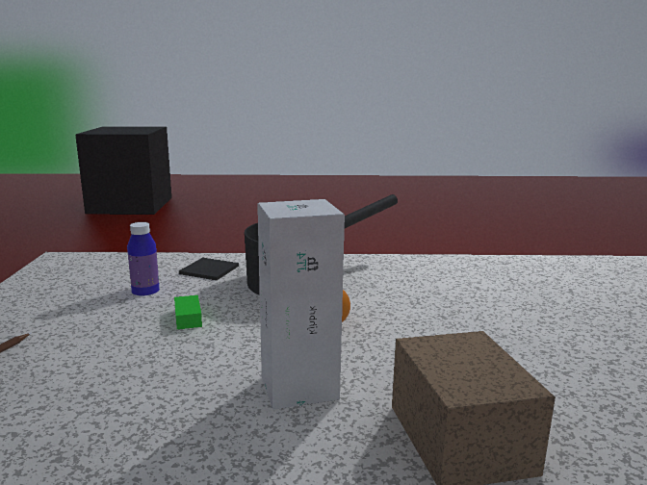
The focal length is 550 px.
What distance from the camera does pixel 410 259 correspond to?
1.107 meters

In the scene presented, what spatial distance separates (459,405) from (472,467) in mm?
67

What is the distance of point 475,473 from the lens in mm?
504

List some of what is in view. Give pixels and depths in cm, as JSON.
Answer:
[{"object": "bottle", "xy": [142, 261], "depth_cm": 89.3}, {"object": "box", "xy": [471, 409], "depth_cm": 48.1}, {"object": "block", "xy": [188, 312], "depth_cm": 80.0}]

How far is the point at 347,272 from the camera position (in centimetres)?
102.9

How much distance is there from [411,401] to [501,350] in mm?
107

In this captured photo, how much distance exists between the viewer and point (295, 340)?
59.5cm

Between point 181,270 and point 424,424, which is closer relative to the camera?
point 424,424

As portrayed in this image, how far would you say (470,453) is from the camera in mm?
496

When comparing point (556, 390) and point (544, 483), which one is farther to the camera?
point (556, 390)

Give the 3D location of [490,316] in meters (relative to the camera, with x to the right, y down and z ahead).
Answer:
(0.256, 0.114, 0.859)

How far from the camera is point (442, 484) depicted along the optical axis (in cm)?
50.0

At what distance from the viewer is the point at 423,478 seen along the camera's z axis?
51.7cm

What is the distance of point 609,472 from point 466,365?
0.164 metres

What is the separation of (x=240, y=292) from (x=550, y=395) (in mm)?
557

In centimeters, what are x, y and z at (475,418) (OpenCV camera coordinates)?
(13.1, 15.3, 48.5)

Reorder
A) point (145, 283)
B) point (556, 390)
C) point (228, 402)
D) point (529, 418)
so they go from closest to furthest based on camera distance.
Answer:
point (529, 418) → point (228, 402) → point (556, 390) → point (145, 283)

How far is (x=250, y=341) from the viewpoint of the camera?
766 mm
